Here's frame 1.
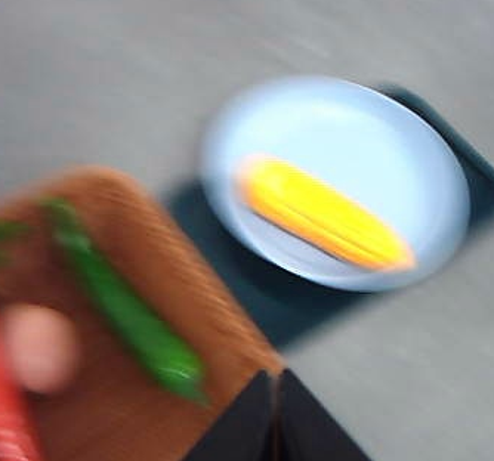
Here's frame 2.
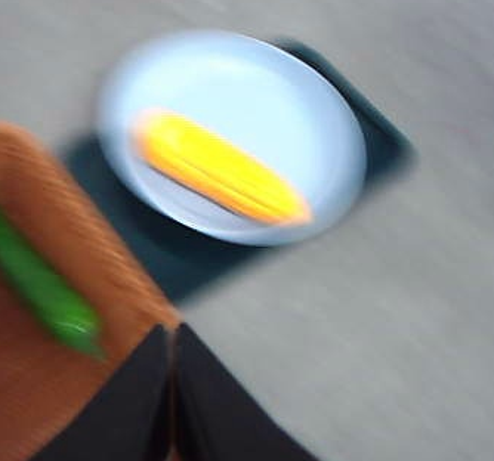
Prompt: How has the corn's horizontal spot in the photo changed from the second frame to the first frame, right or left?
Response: right

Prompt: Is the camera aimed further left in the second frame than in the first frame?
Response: no

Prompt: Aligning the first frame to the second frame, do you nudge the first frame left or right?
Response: left

